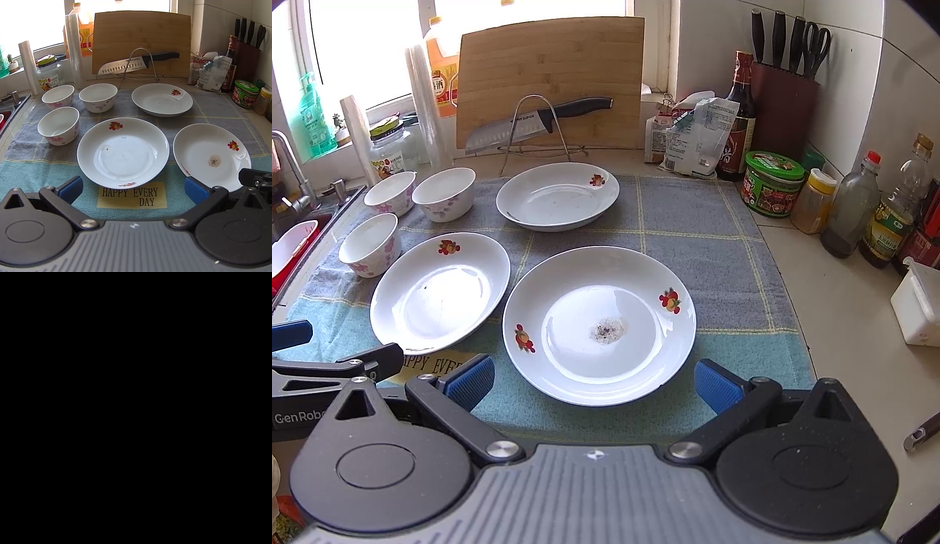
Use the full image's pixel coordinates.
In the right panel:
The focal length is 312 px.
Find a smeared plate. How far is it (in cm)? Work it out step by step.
Position in the image: (600, 324)
Edge pixels: (503, 326), (695, 326)
Size in pixels = 695 - 503 = 192 px
Actual size ≈ 17.6 cm
Distance = focal length · actual size / size in pixels = 312 · 17.6 / 192 = 28.6 cm
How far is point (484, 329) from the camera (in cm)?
31.2
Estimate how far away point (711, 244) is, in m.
0.391
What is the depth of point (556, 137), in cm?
49.9
